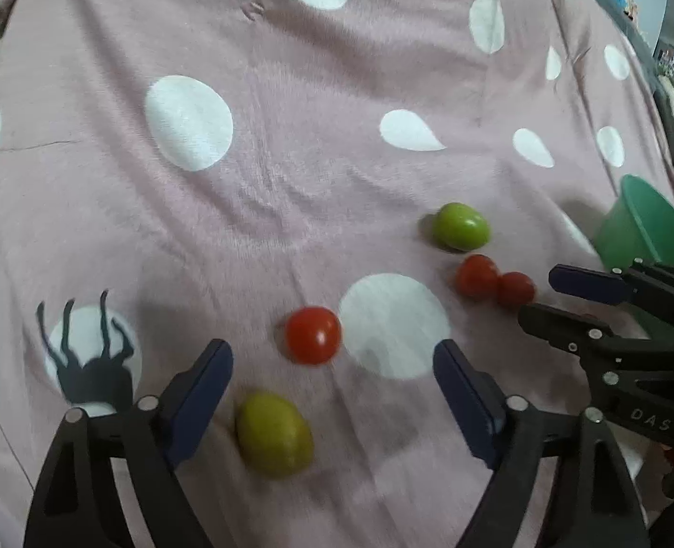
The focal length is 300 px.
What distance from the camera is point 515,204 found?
209 mm

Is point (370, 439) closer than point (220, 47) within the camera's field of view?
Yes

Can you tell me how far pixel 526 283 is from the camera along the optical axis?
0.164 meters

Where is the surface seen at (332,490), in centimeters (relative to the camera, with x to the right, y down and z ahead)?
(-0.2, 10.8, 11.7)

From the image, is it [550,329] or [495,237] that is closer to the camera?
[550,329]

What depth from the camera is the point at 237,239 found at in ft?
0.603

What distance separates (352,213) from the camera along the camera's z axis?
206 mm

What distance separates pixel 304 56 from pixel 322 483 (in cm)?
28.7

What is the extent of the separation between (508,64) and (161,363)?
1.462 feet

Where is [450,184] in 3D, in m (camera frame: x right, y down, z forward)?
(0.093, -0.072, 0.219)

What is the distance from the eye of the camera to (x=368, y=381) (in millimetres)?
154

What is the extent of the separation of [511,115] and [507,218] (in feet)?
0.674

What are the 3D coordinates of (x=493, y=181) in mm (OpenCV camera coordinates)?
(138, -80, 221)

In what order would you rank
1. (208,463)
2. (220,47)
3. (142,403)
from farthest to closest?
(220,47) → (208,463) → (142,403)

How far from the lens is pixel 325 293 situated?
18.4 cm

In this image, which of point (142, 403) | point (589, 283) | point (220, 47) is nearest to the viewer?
point (142, 403)

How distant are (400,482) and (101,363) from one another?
16.3cm

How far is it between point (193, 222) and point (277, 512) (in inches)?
6.79

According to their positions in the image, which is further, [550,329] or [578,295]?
[578,295]

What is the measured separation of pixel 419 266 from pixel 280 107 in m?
0.155

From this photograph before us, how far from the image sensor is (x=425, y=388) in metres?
0.151

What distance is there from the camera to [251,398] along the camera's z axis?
0.124m

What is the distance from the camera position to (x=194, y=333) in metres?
0.132
